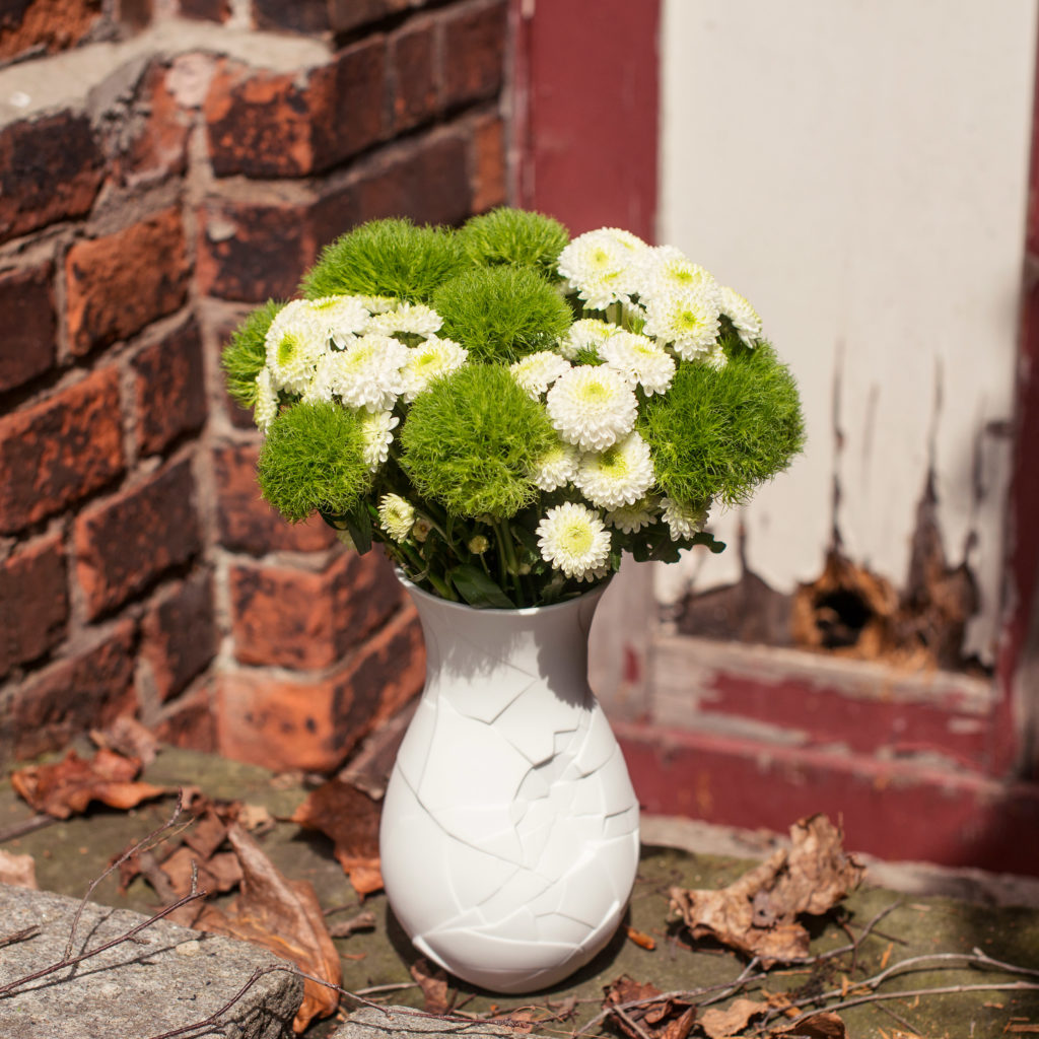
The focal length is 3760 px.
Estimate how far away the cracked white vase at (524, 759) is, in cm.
178.2
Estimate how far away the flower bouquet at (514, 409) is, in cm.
172.5
